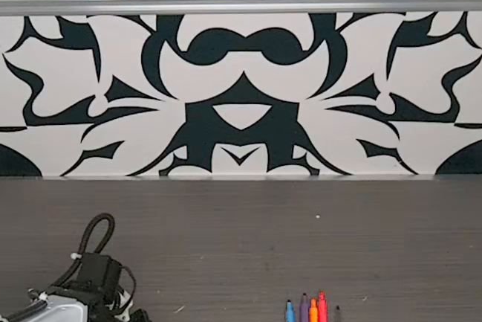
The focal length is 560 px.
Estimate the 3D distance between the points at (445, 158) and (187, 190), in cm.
57.4
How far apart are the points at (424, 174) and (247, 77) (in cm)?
47.8
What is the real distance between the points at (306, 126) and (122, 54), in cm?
40.1
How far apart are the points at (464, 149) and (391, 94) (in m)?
0.233
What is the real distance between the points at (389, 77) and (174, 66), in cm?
41.9
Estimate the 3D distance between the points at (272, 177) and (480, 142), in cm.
45.1
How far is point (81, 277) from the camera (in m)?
0.793
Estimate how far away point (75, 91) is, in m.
1.111
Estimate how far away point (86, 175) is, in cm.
125.8
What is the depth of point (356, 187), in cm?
124.4
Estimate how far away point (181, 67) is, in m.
1.069
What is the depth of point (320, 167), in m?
1.264
